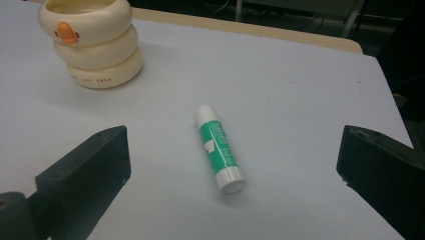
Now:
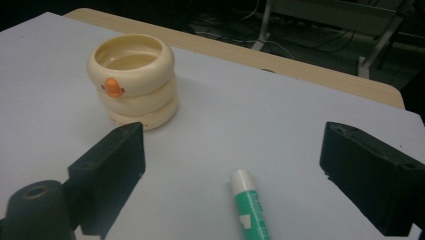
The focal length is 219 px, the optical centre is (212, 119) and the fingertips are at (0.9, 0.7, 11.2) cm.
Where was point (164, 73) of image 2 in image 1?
[120, 21]
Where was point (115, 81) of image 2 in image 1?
[68, 25]
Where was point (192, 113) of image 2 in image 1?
[158, 72]
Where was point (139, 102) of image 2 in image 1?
[98, 53]
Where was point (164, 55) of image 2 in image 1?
[119, 2]
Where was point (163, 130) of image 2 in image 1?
[128, 87]
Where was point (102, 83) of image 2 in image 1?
[55, 29]
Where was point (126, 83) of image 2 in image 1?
[80, 27]
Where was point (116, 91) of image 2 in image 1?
[71, 36]
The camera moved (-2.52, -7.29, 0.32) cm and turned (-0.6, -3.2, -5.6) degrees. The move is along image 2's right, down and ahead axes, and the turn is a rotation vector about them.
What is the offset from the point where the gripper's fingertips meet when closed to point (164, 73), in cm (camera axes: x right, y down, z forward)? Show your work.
In image 1: (120, 21)
Lens distortion: small
Without the rotation = (120, 21) rotated by (0.6, 3.2, 5.6) degrees = (144, 12)
Parallax in y = 12 − 73 = -61 px
Pixels from centre = 12 − 119 = -107 px
Depth = (focal length × move down − pixels from centre × move ahead) ÷ parallax = (219 × (-7.29) − (-107) × 0.32) ÷ (-61) = (-1596.51 − (-34.24)) ÷ (-61) = -1562.27 ÷ (-61) = 25.6 cm
Right of the camera = (x − centre x) × depth ÷ focal length = (164 − 212) × 25.6 ÷ 219 = -5.6 cm
Down from the camera = (y − centre y) × depth ÷ focal length = (73 − 119) × 25.6 ÷ 219 = -5.4 cm
Offset = (right, down, depth) − fingertips = (-5.6, -5.4, 25.6) − (0.9, 0.7, 11.2) = (-6.5, -6.1, 14.4) cm
Between the fingers? no
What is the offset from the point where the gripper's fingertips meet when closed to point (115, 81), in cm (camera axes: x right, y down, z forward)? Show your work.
In image 1: (68, 25)
Lens distortion: small
Without the rotation = (68, 25) rotated by (0.6, 3.2, 5.6) degrees = (94, 13)
Parallax in y = 13 − 81 = -68 px
Pixels from centre = 13 − 119 = -106 px
Depth = (focal length × move down − pixels from centre × move ahead) ÷ parallax = (219 × (-7.29) − (-106) × 0.32) ÷ (-68) = (-1596.51 − (-33.92)) ÷ (-68) = -1562.59 ÷ (-68) = 23.0 cm
Right of the camera = (x − centre x) × depth ÷ focal length = (115 − 212) × 23.0 ÷ 219 = -10.2 cm
Down from the camera = (y − centre y) × depth ÷ focal length = (81 − 119) × 23.0 ÷ 219 = -4.0 cm
Offset = (right, down, depth) − fingertips = (-10.2, -4.0, 23.0) − (0.9, 0.7, 11.2) = (-11.1, -4.7, 11.8) cm
Between the fingers? no
